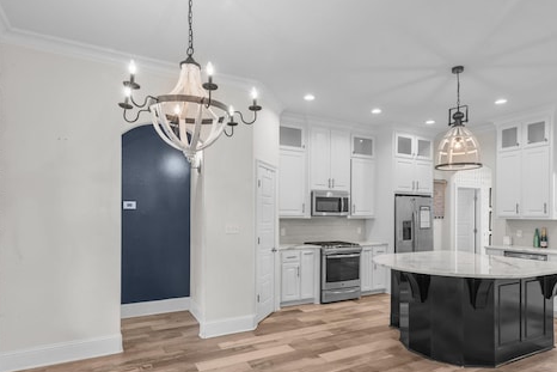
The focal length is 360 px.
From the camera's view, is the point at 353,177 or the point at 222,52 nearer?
the point at 222,52

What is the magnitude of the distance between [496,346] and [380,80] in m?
2.95

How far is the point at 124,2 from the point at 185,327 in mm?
3330

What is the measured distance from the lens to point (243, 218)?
164 inches

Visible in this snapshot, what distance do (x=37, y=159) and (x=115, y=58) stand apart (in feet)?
3.82

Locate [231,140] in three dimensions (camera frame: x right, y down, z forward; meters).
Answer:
(-0.51, -0.50, 4.13)

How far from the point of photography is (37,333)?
3213 millimetres

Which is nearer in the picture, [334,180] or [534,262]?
[534,262]

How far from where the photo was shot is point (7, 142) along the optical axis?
322 cm

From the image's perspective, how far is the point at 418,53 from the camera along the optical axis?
3438 millimetres

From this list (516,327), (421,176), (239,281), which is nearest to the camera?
(516,327)

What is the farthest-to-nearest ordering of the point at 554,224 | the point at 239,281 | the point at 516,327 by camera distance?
the point at 554,224
the point at 239,281
the point at 516,327

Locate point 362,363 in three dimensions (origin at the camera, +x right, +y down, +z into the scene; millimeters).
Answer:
(756, 1584, 3136)

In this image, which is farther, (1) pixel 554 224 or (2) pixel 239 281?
(1) pixel 554 224

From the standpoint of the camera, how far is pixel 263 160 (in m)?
4.56

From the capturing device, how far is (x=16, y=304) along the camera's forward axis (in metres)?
3.16

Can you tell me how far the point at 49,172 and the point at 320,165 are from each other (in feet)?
11.8

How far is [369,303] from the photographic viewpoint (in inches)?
210

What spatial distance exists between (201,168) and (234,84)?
3.32ft

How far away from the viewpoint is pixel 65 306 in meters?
3.33

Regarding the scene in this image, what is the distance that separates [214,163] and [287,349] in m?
2.08

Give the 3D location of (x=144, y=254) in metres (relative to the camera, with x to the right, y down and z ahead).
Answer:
(-1.75, 0.90, 4.88)

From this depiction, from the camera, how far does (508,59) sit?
3.50 metres
